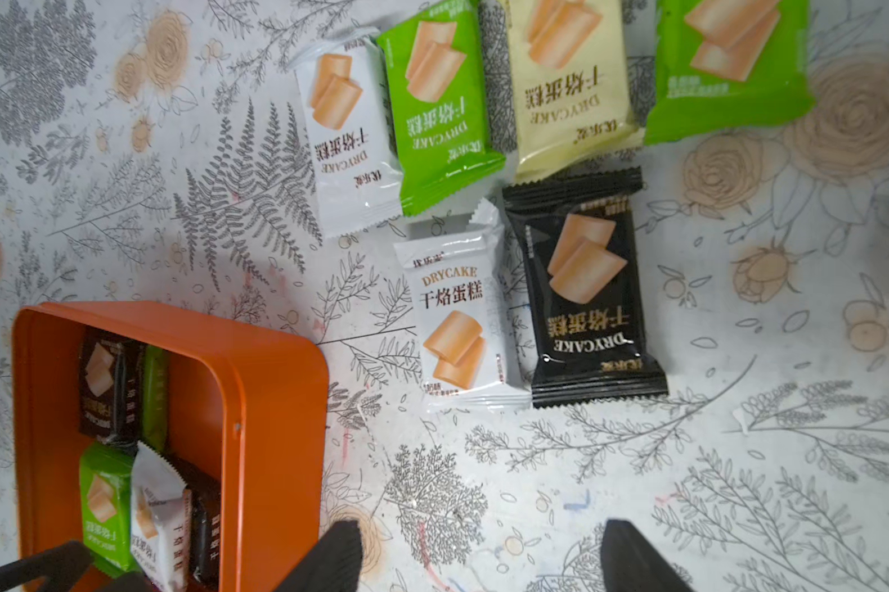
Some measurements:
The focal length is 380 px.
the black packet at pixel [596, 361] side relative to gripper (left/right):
Right.
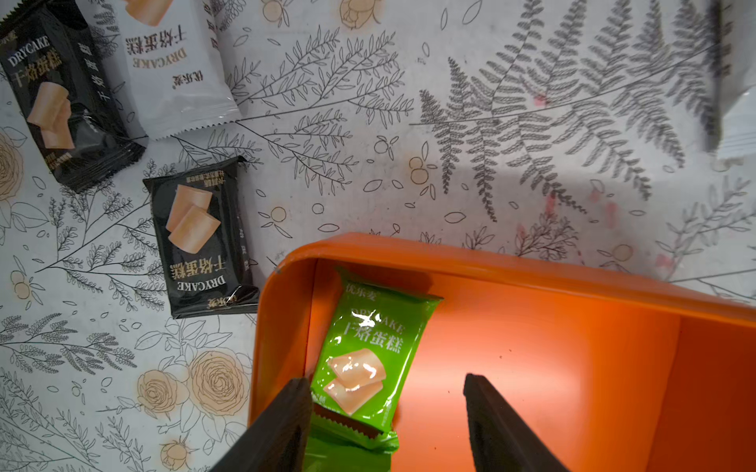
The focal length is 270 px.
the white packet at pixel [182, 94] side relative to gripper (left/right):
Left.
